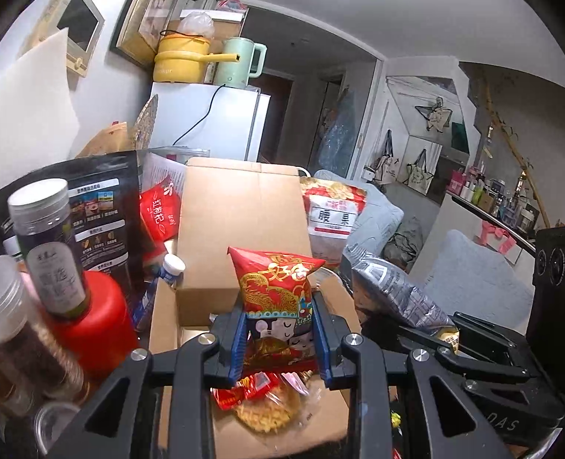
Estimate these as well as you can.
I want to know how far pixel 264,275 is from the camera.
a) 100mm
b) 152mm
a)
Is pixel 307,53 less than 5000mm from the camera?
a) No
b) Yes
b)
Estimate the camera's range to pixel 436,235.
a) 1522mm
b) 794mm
a)
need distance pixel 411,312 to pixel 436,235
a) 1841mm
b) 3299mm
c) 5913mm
a)
